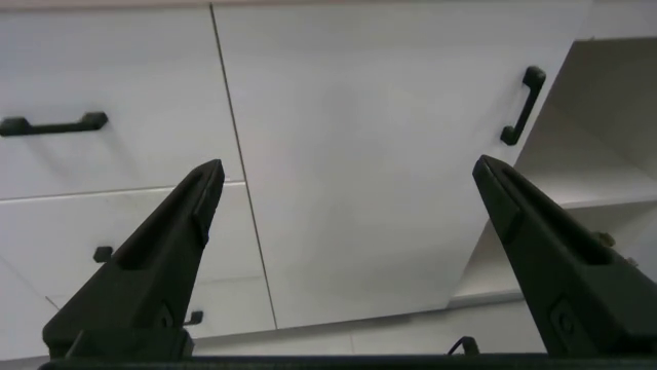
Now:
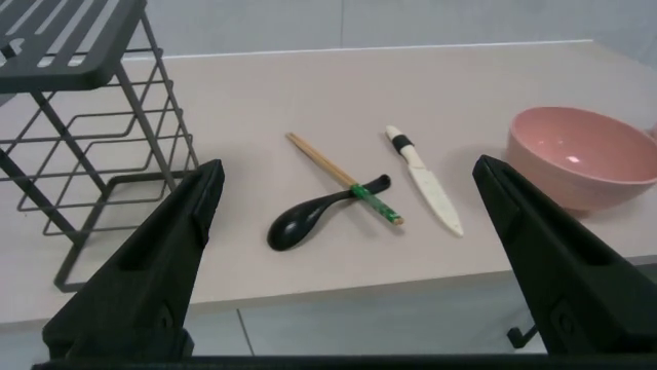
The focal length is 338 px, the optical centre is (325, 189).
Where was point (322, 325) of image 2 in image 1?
[304, 70]
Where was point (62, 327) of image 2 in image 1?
on the gripper
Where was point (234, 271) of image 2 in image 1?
out of view
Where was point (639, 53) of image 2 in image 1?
out of view
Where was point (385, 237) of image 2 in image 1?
out of view
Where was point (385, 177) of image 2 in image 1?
out of view
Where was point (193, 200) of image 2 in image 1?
on the gripper
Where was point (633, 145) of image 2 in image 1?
out of view
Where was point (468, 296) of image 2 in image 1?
[450, 41]
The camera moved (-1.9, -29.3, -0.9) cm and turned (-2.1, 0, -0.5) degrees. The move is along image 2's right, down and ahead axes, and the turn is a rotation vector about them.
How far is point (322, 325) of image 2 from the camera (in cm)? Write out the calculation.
Same point in image 1: (304, 70)
Lens distortion: small
With the camera's turn undone = (304, 70) rotated by (2.1, 0, 0.5) degrees = (305, 56)
Shift in y = 56 - 325 = -269 px
Pixels from centre = 56 - 189 = -133 px
Depth = (focal length * move down - pixels from centre * move ahead) / shift = (338 * (-29.3) - (-133) * (-0.9)) / (-269) = (-9903.4 - 119.7) / (-269) = -10023.1 / (-269) = 37.3 cm
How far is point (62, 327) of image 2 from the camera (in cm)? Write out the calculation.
Same point in image 1: it moves with the camera, so can't triangulate
Depth ≈ 6.5 cm
